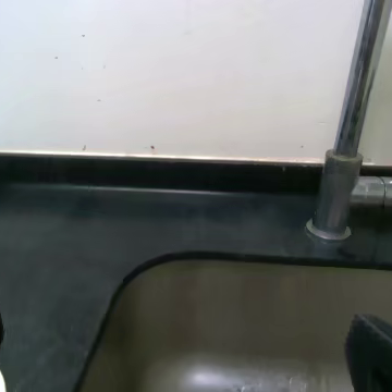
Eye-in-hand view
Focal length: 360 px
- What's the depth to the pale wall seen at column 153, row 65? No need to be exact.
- Around 45 centimetres.
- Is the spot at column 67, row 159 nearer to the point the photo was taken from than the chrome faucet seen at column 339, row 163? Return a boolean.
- False
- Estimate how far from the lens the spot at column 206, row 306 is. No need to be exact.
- Looks like 39 centimetres.
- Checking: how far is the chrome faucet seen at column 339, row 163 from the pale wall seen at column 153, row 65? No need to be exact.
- Around 25 centimetres, point to point.
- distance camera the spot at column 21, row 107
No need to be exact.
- Roughly 48 centimetres from the viewpoint.
